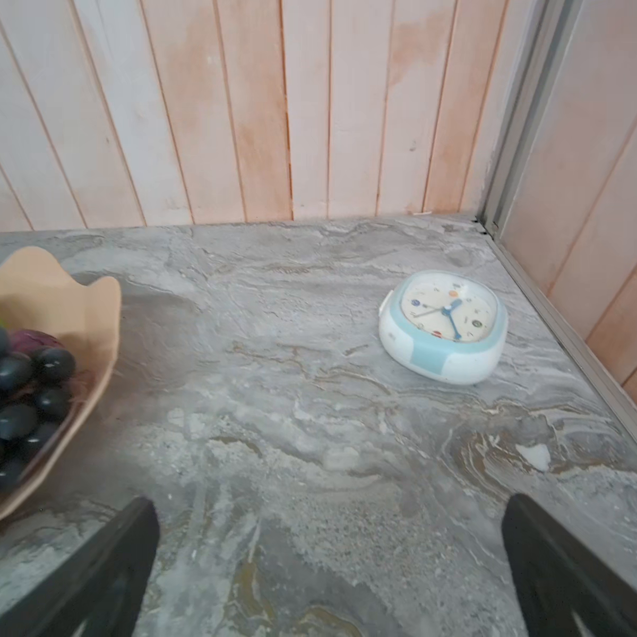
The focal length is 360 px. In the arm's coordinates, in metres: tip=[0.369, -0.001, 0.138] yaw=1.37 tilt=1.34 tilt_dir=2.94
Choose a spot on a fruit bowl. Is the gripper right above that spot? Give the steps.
Fruit bowl: pixel (31, 293)
Going straight down, the gripper lands at: (329, 630)
Offset right in the image ~ -0.237 m
Offset up in the image ~ 0.194 m
Image right, in the arm's axes = (cos(yaw), sin(yaw)) = (cos(1.37), sin(1.37)) = (0.199, 0.980)
Image up, in the arm's axes = (-sin(yaw), cos(yaw)) = (-0.980, 0.199)
Move = offset right * image right + offset up * image up = -0.237 * (0.199, 0.980) + 0.194 * (-0.980, 0.199) = (-0.237, -0.194) m
Goal = tip + move = (0.369, -0.001) + (-0.237, -0.194) = (0.132, -0.195) m
Distance to move = sqrt((-0.237)**2 + (-0.194)**2) = 0.306 m
Lined up (within 0.02 m)? 0.306 >= 0.02, so no
